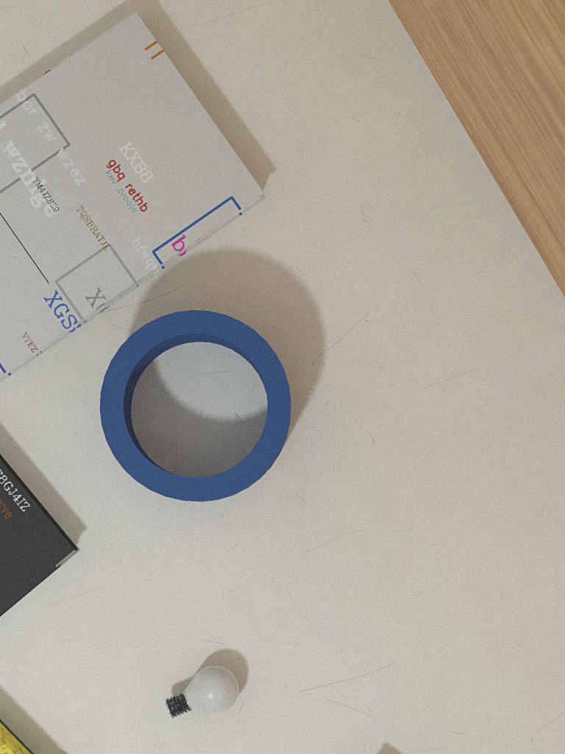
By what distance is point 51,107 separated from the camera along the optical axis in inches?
39.24

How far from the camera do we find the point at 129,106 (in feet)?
3.270

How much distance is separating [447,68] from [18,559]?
1.147 feet

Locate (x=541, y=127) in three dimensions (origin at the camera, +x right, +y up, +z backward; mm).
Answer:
(121, 116, -849)

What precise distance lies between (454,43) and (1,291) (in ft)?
0.911

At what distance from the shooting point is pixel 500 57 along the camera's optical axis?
0.850 m

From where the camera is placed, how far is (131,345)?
958 mm

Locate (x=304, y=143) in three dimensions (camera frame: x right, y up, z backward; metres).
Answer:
(0.012, 0.130, -1.014)

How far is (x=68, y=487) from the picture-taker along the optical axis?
1.000m

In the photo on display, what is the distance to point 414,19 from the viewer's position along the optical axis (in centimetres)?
98.2

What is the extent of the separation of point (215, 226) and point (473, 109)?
0.501ft

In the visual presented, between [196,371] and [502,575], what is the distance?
202 mm

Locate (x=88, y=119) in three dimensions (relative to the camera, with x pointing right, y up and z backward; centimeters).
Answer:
(-10.6, 14.1, -99.6)

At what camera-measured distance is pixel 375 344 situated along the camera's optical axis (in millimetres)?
1006

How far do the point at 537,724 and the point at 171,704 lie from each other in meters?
0.199

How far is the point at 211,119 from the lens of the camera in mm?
996

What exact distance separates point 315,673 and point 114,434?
0.174m

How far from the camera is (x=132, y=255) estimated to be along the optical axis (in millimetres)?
990
